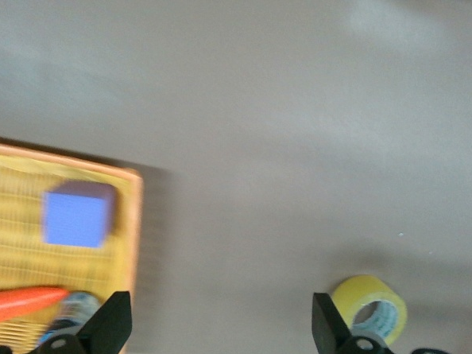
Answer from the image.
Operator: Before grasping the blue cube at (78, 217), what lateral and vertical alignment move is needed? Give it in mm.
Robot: left by 169 / up by 22
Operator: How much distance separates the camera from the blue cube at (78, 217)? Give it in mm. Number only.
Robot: 336
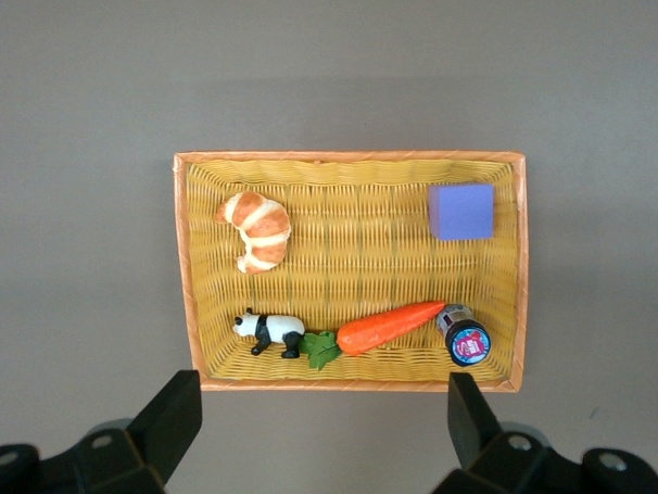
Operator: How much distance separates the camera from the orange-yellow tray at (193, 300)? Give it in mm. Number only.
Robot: 494
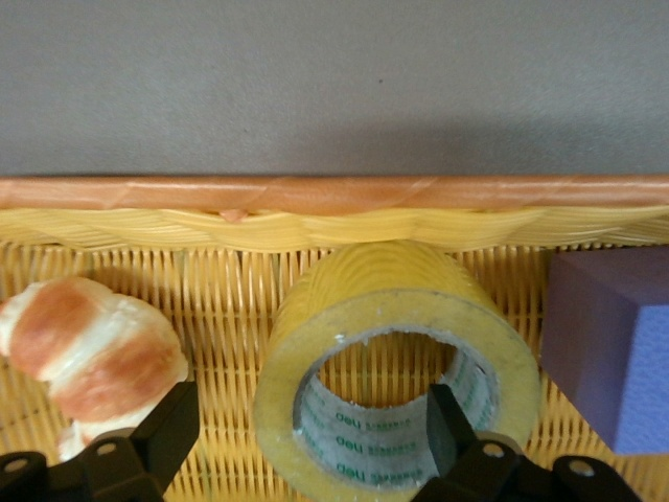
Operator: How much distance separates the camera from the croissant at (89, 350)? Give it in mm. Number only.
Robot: 160
